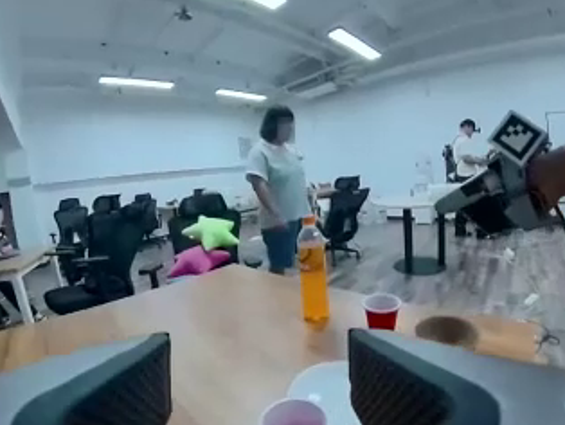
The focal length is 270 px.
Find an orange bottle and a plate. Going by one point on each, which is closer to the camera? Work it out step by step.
Orange bottle: pixel (310, 244), depth ≈ 59.2 cm
Plate: pixel (326, 384), depth ≈ 38.9 cm
Depths: 38.9 < 59.2
Closer to the camera: plate
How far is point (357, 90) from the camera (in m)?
5.45
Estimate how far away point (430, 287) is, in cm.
224.6
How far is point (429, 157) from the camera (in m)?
4.54
